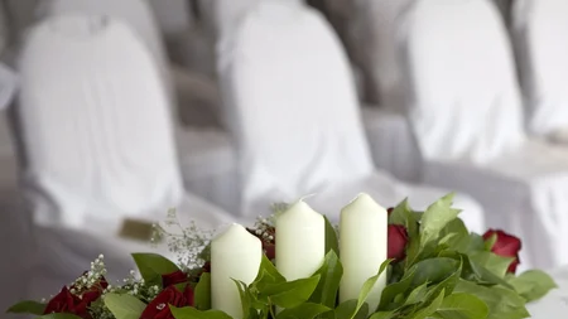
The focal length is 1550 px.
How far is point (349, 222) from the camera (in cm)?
174.2
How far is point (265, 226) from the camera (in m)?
1.89
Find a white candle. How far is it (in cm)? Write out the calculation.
Position in the image: (362, 247)
Edges: (364, 194), (369, 308)
Size in pixels = √((369 - 364)² + (308 - 194)²) = 114 px
True size ≈ 12.8 cm
Distance = focal length × true size / size in pixels = 1550 × 12.8 / 114 = 174.0 cm
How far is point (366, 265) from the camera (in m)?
1.75
